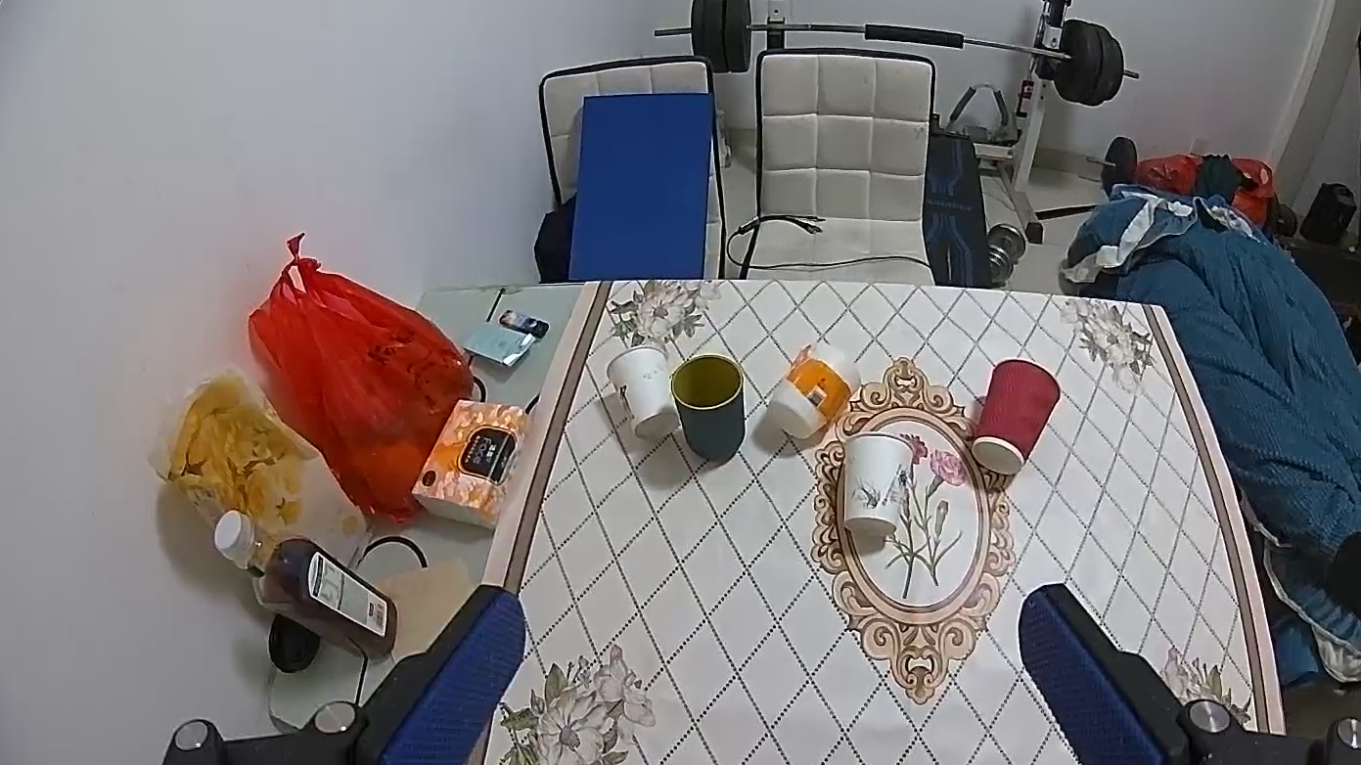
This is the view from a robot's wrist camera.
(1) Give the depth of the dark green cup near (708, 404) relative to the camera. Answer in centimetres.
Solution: 63.9 centimetres.
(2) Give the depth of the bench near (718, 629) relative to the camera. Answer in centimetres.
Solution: 55.1 centimetres.
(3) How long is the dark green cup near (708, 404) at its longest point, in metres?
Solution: Estimated 0.121 metres.
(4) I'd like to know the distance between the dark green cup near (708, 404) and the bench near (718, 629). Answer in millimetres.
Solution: 235 millimetres
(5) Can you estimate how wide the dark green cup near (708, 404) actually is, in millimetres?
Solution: 66 millimetres or so.
